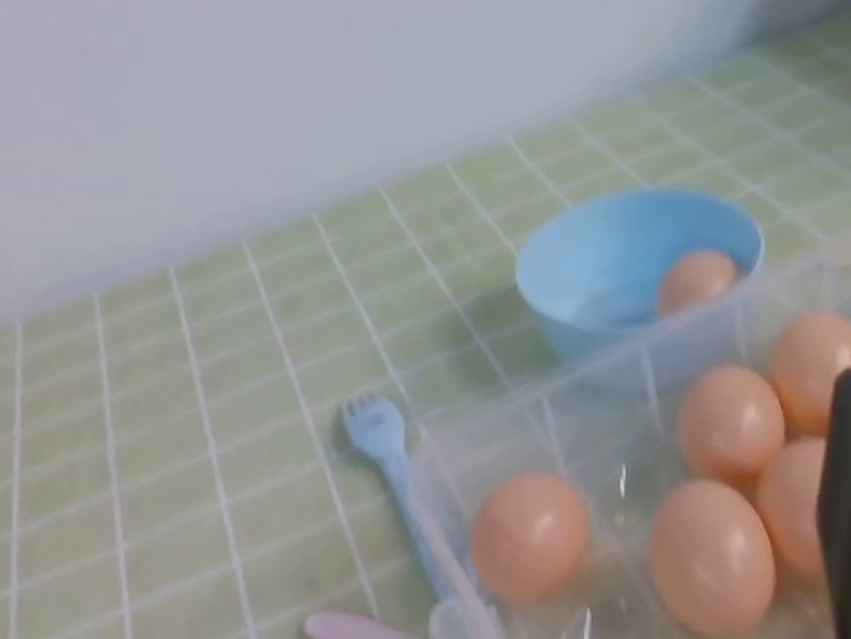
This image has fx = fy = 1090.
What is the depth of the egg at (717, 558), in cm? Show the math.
Physical span ~ 4.2 cm
Edges: (649, 558), (772, 558)
Apparent span = 772 - 649 = 123 px
Depth = focal length * physical span / apparent span = 1090 * 4.2 / 123 = 37.2 cm
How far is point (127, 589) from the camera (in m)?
0.478
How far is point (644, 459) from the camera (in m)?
0.462
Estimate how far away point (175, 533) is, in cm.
50.1
